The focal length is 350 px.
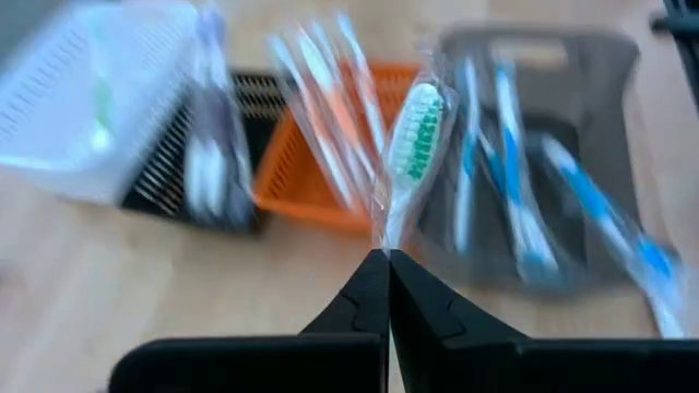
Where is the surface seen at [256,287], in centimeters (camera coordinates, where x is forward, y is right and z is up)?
(27.4, -7.5, -6.8)

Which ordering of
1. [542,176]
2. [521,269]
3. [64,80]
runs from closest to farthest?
[521,269], [542,176], [64,80]

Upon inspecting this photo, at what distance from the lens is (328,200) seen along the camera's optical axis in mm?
302

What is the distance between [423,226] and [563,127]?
161 mm

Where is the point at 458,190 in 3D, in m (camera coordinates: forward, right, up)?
(0.271, 0.081, 0.007)

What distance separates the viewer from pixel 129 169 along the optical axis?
27.4cm

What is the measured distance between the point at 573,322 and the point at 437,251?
0.334 ft

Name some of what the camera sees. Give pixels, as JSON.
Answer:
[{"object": "wrapped green toothbrush", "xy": [407, 153]}]

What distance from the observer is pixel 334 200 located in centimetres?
30.1

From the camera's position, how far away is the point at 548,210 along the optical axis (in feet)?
0.868

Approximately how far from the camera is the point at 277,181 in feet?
0.890

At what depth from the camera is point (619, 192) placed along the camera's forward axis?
251 millimetres

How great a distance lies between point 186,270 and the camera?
0.288 m

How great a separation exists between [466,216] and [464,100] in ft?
0.326

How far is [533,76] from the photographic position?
0.296m

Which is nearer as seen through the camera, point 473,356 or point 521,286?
point 473,356

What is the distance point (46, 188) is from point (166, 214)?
0.142 metres

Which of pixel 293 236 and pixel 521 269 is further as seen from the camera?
pixel 293 236
